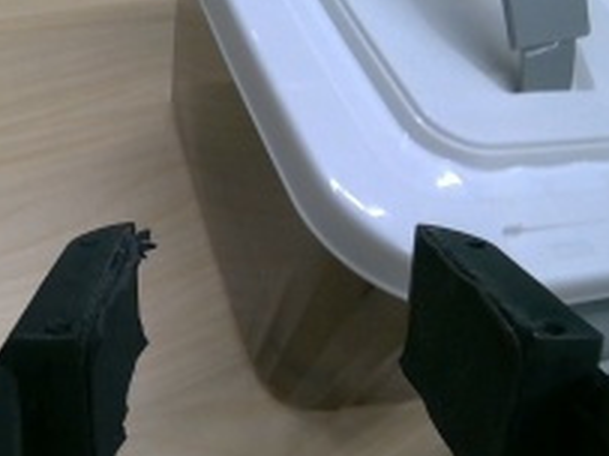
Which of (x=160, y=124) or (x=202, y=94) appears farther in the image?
(x=160, y=124)

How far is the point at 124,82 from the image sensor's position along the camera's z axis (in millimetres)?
347

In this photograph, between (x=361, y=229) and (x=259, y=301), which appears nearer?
(x=361, y=229)

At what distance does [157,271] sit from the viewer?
0.279 m

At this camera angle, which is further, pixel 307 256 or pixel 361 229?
pixel 307 256

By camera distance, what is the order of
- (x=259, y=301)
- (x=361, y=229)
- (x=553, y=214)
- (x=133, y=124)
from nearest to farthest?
(x=361, y=229), (x=553, y=214), (x=259, y=301), (x=133, y=124)

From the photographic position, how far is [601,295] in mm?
165

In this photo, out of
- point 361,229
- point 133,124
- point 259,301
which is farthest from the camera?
point 133,124

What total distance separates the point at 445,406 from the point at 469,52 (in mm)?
132

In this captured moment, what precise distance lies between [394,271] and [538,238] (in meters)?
0.039

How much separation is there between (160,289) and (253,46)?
13.4cm

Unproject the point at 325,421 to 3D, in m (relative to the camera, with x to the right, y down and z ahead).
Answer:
(0.008, 0.076, 0.258)

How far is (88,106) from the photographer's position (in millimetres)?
329

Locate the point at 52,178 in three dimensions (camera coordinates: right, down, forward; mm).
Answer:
(-118, -23, 294)

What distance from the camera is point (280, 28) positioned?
0.180m

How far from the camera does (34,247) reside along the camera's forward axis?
0.881ft

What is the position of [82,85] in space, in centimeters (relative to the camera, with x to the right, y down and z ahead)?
(-11.9, -7.6, 33.7)

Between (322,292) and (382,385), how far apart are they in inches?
2.86

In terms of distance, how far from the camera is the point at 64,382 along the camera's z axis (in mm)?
71

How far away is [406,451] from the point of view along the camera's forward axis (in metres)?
0.259

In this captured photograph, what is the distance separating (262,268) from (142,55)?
0.631 ft

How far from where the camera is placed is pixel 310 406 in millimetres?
256
